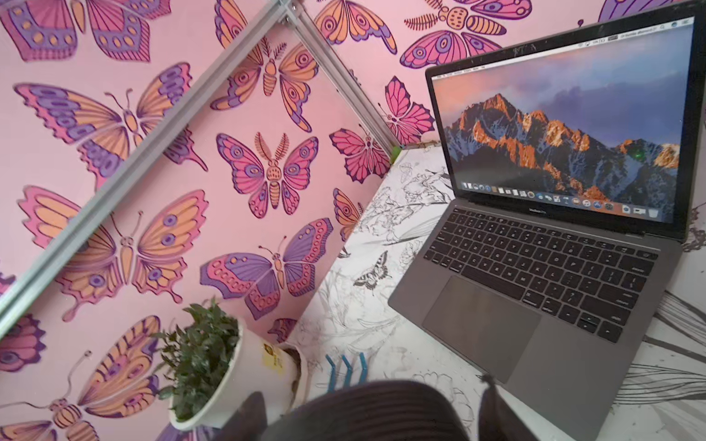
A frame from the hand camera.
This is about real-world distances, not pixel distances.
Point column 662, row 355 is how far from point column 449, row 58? 18.9 in
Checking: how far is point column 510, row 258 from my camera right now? 16.0 in
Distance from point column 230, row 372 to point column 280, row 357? 4.3 in
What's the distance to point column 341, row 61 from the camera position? 27.9 in
